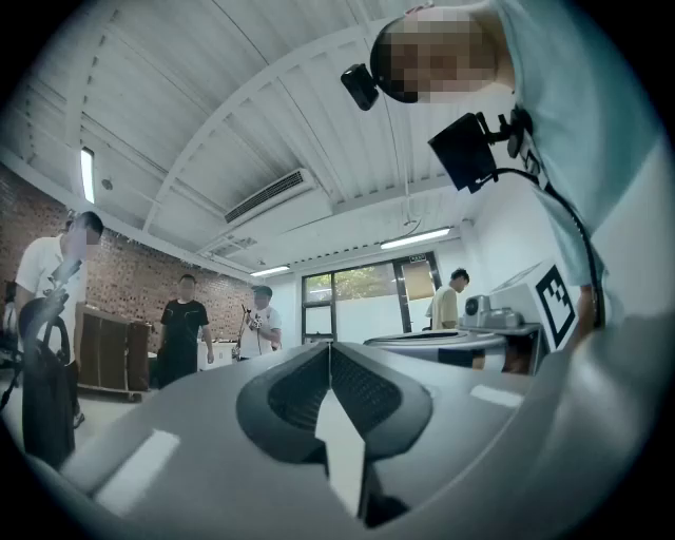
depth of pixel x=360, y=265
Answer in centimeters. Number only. 410
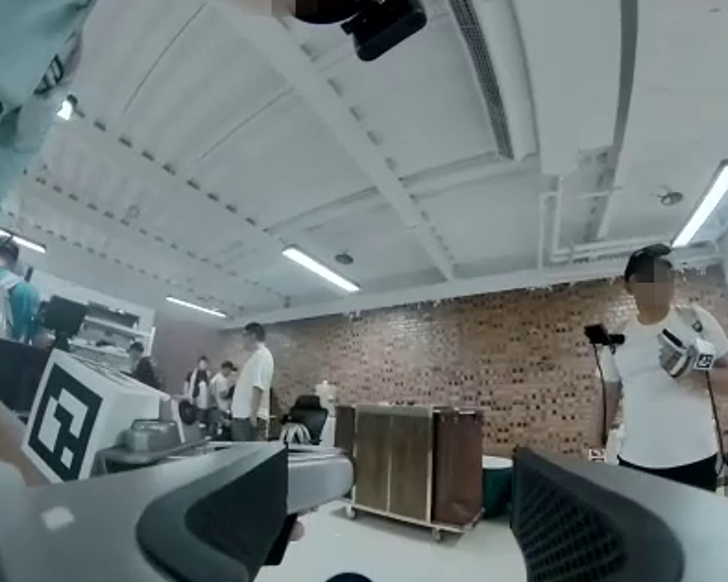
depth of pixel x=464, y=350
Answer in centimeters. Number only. 328
